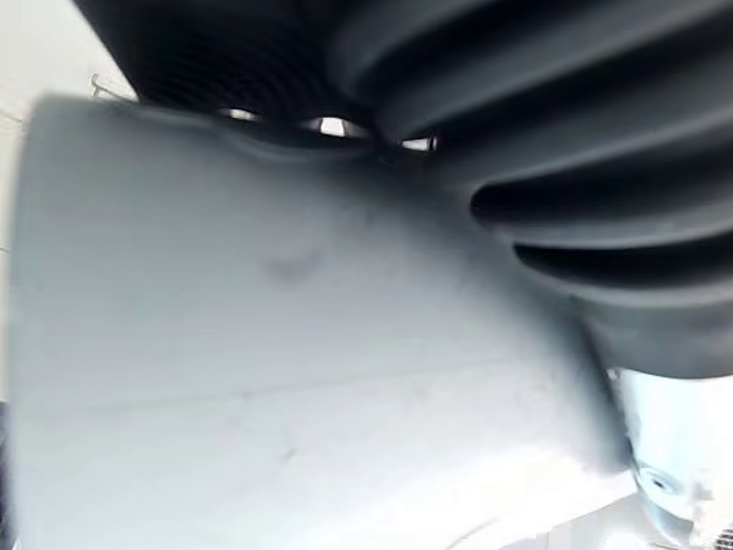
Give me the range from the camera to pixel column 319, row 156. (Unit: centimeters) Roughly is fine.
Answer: 7 centimeters
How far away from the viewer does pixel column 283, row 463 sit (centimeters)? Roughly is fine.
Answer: 6 centimeters
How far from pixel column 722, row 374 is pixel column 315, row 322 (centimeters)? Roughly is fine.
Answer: 7 centimeters
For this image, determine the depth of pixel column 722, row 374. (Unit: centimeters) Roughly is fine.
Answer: 6 centimeters
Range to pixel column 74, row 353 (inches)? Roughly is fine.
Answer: 2 inches
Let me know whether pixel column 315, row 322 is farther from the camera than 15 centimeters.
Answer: no
